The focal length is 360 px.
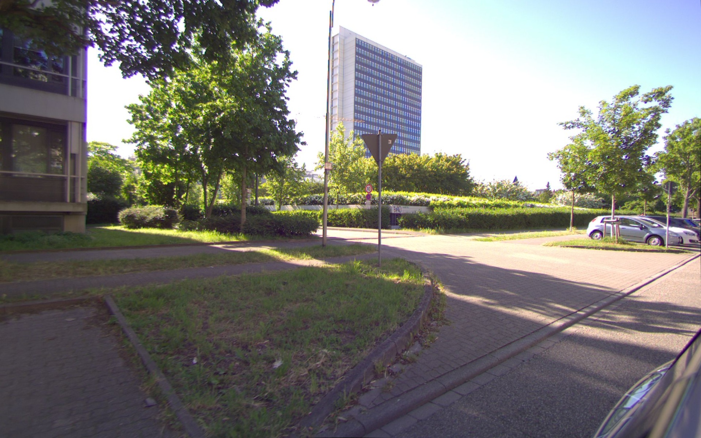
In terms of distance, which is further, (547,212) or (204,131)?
(547,212)

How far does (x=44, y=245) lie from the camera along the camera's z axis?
951cm

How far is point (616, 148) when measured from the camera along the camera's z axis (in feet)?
52.2

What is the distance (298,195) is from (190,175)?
14.5 metres

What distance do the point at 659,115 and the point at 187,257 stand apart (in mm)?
19422

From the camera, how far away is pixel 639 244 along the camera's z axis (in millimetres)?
16604

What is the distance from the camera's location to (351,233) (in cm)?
1914

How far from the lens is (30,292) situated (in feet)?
17.4

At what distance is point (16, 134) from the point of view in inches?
536

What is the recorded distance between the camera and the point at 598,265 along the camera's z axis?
10.8m

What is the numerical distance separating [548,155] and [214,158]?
51.9 ft

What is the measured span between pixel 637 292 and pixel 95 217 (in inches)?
1072

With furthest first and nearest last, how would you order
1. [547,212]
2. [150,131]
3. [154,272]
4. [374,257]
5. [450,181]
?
1. [450,181]
2. [547,212]
3. [150,131]
4. [374,257]
5. [154,272]

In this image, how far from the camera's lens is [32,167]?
13.9m

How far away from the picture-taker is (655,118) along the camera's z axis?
1580 centimetres

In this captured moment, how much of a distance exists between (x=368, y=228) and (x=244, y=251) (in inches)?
543

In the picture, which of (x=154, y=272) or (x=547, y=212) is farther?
(x=547, y=212)

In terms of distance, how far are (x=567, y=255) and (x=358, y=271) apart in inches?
360

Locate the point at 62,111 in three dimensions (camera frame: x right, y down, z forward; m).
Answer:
(-10.30, -3.61, 13.18)

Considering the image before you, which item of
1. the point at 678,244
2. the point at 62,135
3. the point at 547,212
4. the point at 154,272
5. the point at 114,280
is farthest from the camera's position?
the point at 547,212

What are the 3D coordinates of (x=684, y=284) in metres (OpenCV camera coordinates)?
(7.85, 1.56, 8.40)

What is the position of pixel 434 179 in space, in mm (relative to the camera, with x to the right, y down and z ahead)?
(10593, -4019, 43345)
